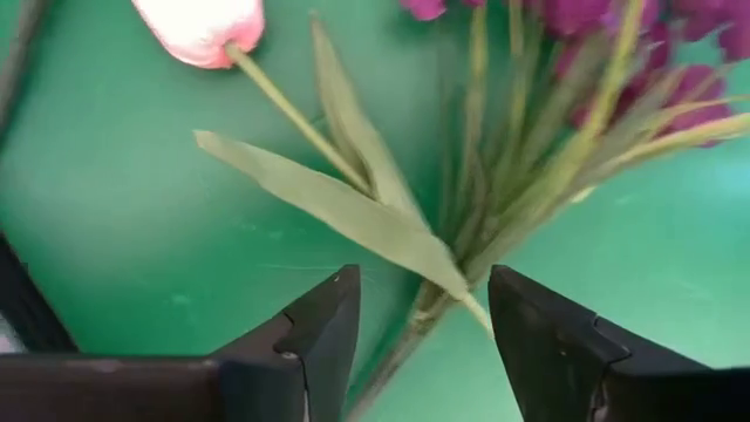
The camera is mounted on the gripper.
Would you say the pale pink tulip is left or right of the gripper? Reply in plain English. Left, no doubt.
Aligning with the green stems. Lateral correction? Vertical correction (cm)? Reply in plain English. About 1.4 cm to the right and 3.3 cm down.
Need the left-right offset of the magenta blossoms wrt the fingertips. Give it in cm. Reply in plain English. Looks like 8.7 cm to the right.
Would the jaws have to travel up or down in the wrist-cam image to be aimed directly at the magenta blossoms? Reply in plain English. Nudge it up.
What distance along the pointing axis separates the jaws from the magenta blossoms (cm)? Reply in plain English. That'd be 4.9 cm.
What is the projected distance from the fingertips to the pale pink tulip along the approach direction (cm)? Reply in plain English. 3.8 cm forward.
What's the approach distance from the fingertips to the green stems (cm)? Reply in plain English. About 4.0 cm.
